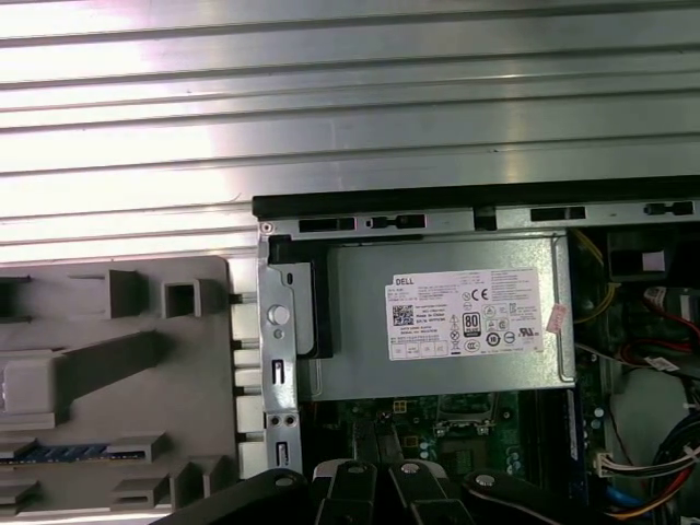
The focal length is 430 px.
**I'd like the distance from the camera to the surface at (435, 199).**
about 0.206 m

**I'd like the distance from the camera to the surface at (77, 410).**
about 0.367 m

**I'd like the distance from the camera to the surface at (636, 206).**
about 0.208 m

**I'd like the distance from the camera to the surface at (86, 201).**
about 0.380 m

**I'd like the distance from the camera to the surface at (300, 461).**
about 0.199 m

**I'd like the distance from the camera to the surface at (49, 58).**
about 0.385 m

